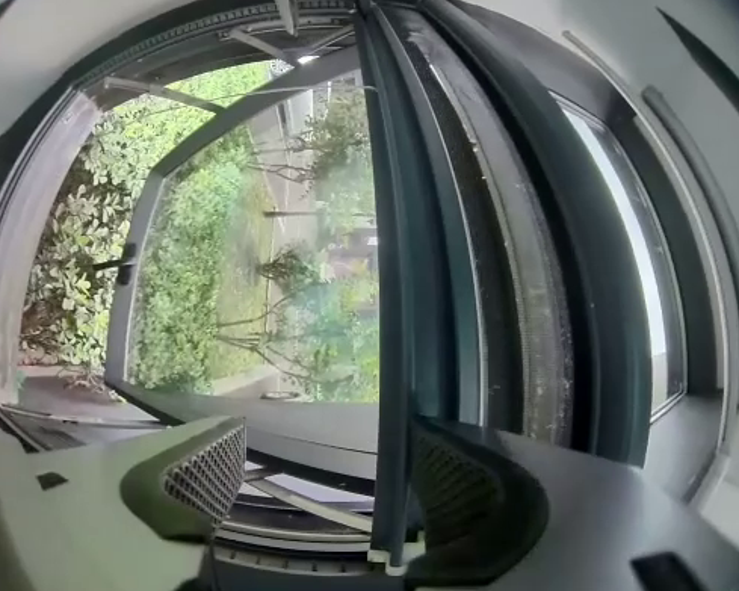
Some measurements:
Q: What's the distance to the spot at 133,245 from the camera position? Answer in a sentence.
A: The spot at 133,245 lies at roughly 41.9cm from the camera.
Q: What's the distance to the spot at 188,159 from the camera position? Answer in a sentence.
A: The spot at 188,159 lies at roughly 47.9cm from the camera.
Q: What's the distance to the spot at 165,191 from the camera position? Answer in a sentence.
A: The spot at 165,191 lies at roughly 49.8cm from the camera.
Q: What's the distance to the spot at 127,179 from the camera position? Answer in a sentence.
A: The spot at 127,179 lies at roughly 46.8cm from the camera.
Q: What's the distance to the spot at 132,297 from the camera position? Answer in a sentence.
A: The spot at 132,297 lies at roughly 40.9cm from the camera.
